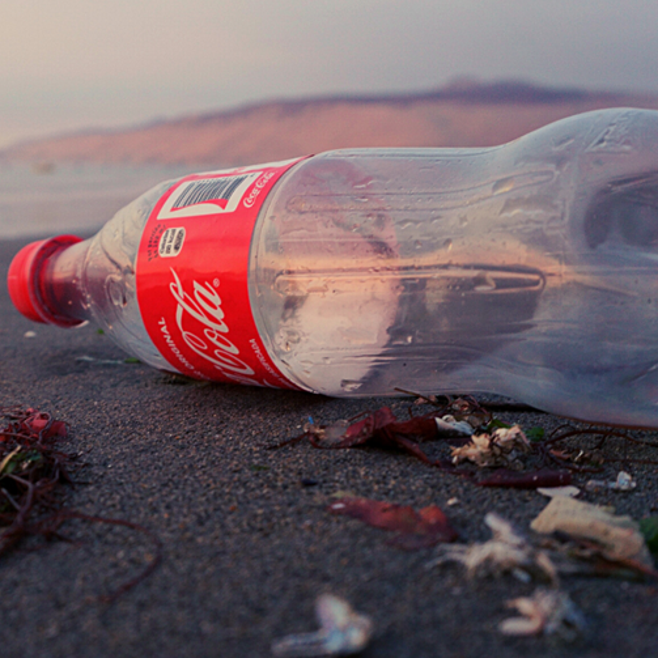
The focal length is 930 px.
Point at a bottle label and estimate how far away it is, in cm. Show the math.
Position in the image: (208, 275)
Opposite edges: (206, 173), (208, 380)
Apparent size = sqrt((208 - 206)^2 + (380 - 173)^2) = 207 px
Real size: about 6.0 cm
Depth = focal length * real size / apparent size = 930 * 6.0 / 207 = 27.0 cm
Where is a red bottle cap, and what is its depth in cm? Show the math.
Position in the image: (33, 275)
Opposite edges: (37, 321), (38, 241)
Apparent size = sqrt((38 - 37)^2 + (321 - 241)^2) = 80 px
Real size: about 2.8 cm
Depth = focal length * real size / apparent size = 930 * 2.8 / 80 = 32.5 cm
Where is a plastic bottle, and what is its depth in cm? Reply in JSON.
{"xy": [453, 272], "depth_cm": 25.9}
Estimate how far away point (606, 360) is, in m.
0.245
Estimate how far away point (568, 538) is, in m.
0.192
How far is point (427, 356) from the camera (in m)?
0.266
